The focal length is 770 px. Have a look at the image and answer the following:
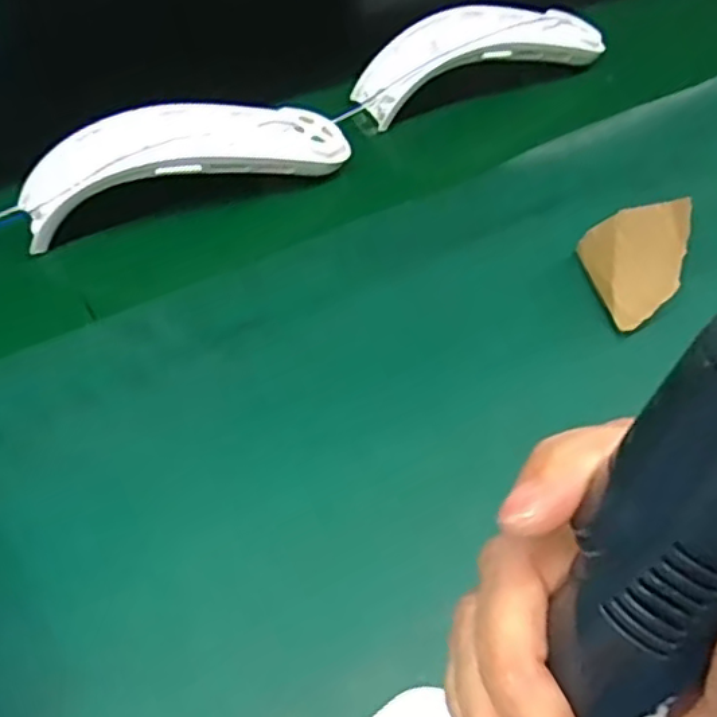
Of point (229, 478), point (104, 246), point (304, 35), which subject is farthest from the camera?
point (304, 35)

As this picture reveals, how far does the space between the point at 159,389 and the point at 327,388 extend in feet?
0.270

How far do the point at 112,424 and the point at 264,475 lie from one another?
78 mm

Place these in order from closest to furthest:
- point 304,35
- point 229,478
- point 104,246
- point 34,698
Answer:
1. point 34,698
2. point 229,478
3. point 104,246
4. point 304,35

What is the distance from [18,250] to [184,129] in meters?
0.117

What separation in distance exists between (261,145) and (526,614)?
34.9 cm

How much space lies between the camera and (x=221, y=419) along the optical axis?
1.194 feet

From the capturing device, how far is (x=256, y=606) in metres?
0.318

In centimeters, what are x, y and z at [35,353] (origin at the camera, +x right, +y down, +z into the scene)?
(-16.1, -0.3, 38.0)

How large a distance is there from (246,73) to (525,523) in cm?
217.8

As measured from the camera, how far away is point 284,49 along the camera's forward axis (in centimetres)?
209.3

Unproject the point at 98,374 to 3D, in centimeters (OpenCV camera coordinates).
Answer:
(-12.7, 0.8, 37.5)

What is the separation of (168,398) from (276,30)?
1917 millimetres

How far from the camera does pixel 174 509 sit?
34.3cm

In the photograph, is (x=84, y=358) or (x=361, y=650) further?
(x=84, y=358)

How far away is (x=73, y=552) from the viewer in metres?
0.328

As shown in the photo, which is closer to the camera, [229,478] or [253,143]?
[229,478]

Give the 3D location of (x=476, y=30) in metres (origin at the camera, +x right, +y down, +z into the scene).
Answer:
(0.080, -0.221, 0.521)

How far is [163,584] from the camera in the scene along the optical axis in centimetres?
32.5

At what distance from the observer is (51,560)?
12.77 inches

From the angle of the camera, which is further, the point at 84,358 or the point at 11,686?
the point at 84,358

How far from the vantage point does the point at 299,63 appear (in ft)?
6.973

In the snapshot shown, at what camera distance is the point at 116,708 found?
0.294m
